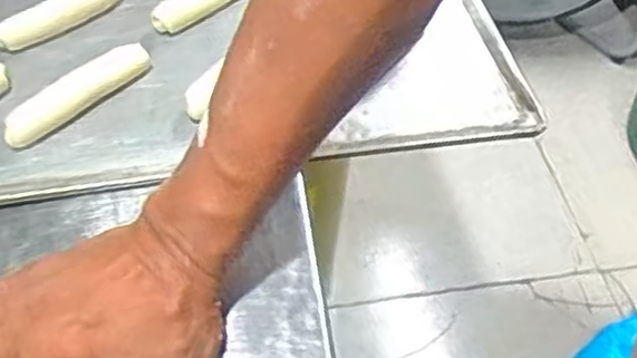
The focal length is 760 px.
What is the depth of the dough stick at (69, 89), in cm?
48.6
